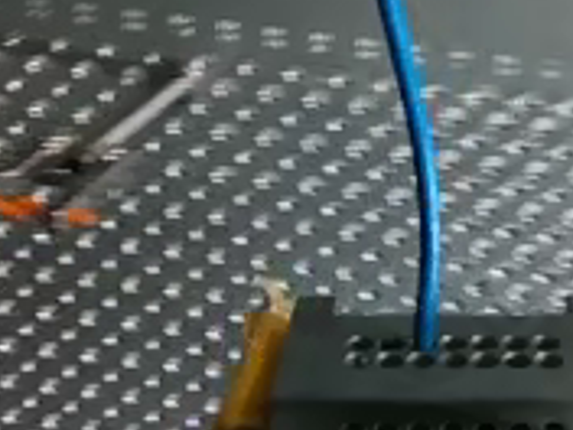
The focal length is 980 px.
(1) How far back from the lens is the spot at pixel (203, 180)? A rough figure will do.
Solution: 18in
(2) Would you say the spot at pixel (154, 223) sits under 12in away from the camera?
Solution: no
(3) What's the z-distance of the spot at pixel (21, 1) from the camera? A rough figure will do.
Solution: 17in
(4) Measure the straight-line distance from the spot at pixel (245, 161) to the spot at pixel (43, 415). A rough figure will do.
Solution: 7in
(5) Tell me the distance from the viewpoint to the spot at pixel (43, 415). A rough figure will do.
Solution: 20in
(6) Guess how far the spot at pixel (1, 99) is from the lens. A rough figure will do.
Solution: 18in
